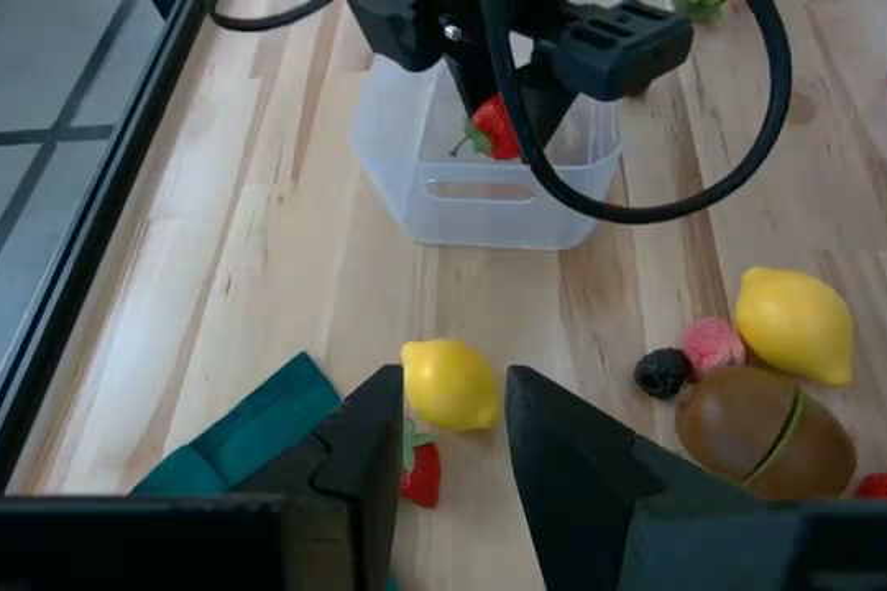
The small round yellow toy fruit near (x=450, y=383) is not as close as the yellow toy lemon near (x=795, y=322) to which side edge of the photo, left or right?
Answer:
Right.
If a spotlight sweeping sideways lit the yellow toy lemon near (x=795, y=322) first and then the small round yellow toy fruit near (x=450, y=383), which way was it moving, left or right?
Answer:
Left.
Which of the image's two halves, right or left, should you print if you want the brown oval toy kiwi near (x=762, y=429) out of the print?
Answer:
Left.
